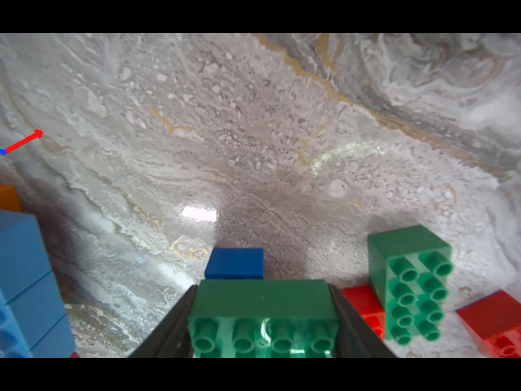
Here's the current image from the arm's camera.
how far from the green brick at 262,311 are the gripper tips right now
~18 mm.
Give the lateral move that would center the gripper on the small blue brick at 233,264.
16 mm to the left.
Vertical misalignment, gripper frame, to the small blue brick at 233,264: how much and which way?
8 mm up.
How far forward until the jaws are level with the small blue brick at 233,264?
~12 mm.
